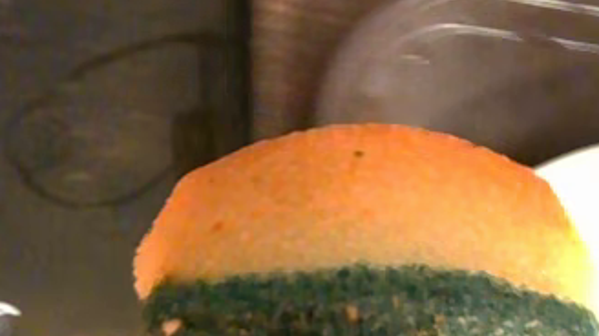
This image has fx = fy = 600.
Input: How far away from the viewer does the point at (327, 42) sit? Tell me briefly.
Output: The depth is 0.196 m.
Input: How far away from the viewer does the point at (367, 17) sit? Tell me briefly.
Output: The depth is 0.195 m.
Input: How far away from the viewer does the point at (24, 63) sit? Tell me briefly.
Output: The depth is 0.191 m.
